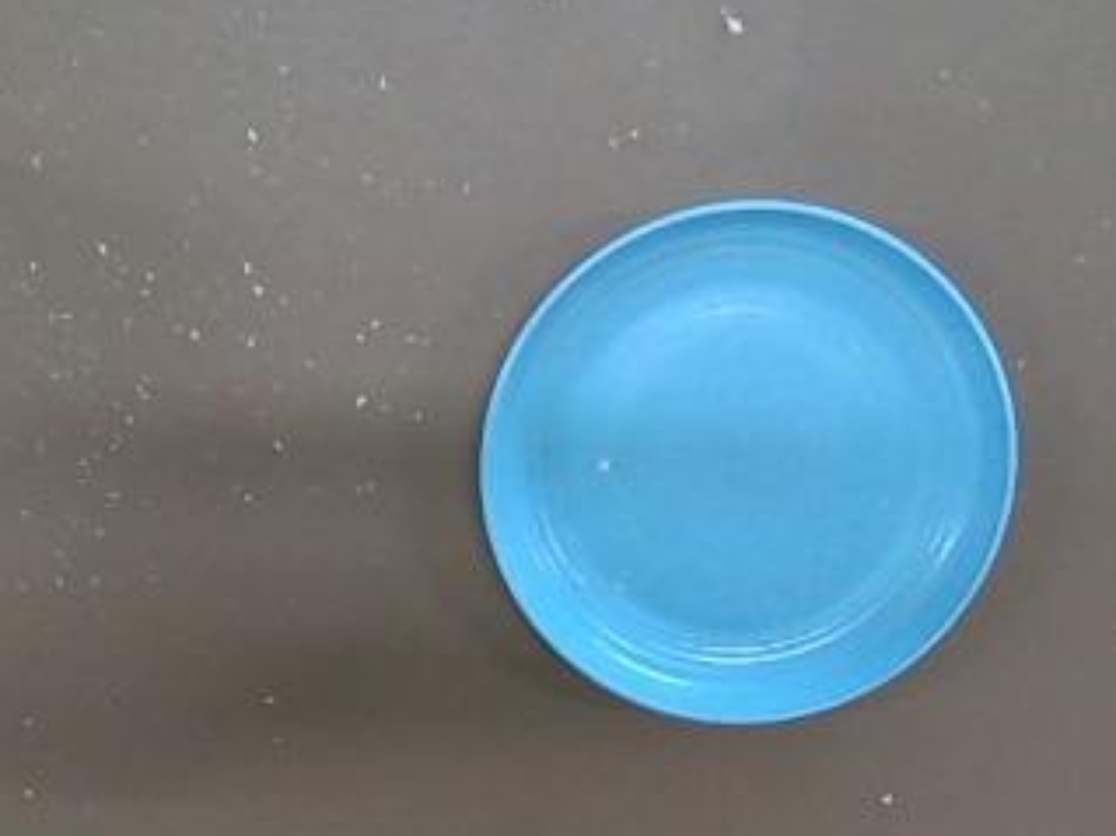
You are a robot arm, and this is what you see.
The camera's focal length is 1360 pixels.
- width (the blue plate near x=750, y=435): 0.197 m
